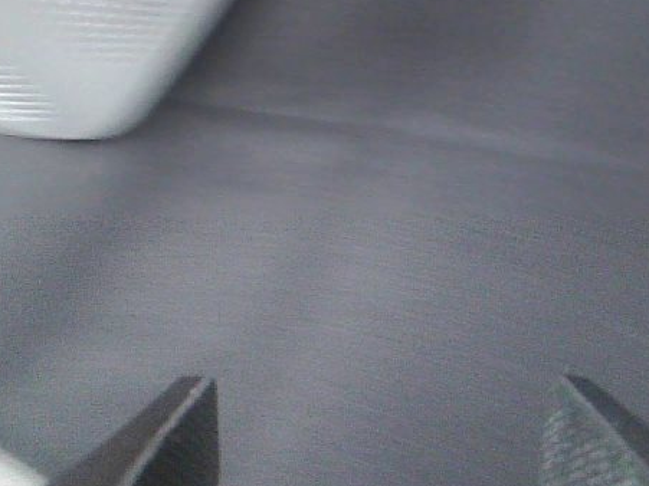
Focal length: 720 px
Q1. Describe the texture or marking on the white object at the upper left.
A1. It has rows of thin, parallel ridges or lines on its surface.

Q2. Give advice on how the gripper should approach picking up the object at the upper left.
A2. Move the gripper toward it until more of it is in view, then close gently on an edge that can be clearly seen.

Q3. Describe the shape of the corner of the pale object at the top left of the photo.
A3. Smoothly rounded

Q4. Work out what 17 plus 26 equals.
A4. 43

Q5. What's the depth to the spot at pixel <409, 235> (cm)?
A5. 43.1

